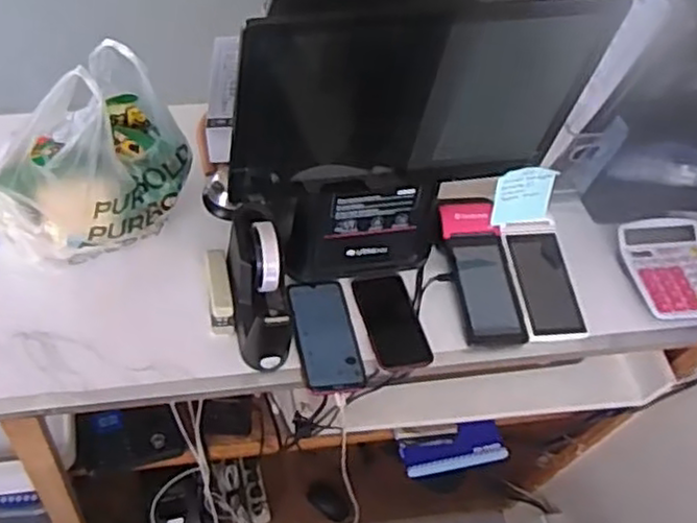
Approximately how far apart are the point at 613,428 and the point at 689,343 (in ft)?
0.95

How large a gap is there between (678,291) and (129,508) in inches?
40.68

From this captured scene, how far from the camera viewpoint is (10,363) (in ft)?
2.59

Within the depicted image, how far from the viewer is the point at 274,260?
2.702 ft

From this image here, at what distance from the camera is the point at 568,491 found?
1.45 meters

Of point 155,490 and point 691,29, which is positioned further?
point 155,490

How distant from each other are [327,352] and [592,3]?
0.47m

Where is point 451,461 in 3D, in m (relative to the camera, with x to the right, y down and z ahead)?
(0.162, 0.340, 1.257)

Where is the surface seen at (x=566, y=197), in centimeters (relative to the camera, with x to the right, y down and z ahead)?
(30.7, -9.3, 113.3)

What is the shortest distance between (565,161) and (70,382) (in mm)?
713

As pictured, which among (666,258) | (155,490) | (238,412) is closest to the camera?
(666,258)

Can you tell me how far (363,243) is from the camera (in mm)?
921

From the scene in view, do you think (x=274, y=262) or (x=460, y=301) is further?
(x=460, y=301)

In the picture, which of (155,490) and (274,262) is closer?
(274,262)

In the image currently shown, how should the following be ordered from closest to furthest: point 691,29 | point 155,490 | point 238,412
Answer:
1. point 691,29
2. point 238,412
3. point 155,490

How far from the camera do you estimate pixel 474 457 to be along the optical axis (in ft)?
4.16

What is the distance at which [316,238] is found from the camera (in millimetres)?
899

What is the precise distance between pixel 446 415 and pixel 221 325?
461mm

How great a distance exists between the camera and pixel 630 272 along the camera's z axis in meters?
1.05

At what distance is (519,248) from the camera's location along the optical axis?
1.01 m

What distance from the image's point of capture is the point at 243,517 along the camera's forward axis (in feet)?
4.74

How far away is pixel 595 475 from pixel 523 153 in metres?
0.76

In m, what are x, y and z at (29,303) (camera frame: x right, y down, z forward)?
(-0.407, 0.054, 0.848)
